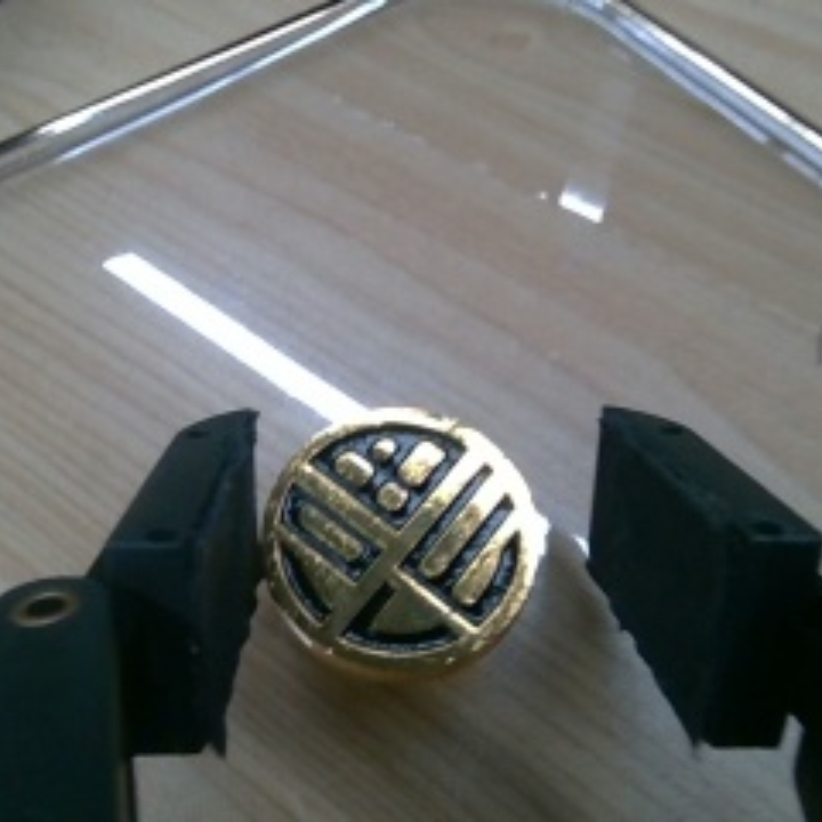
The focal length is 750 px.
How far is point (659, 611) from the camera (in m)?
0.079
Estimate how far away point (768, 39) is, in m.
0.177
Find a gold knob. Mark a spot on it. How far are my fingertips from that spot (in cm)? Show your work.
Where the fingertips would meet: at (420, 454), depth ≈ 11.2 cm
Gold knob: at (402, 522), depth ≈ 8.7 cm
Forward = object depth - fingertip depth = 8.7 - 11.2 = -2.5 cm
Right of the fingertips ≈ -0.4 cm
Down from the fingertips ≈ 0.7 cm
Total distance = √(forward² + right² + down²) = √((-2.5)² + (-0.4)² + 0.7²) = 2.6 cm
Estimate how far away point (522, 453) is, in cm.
12.5
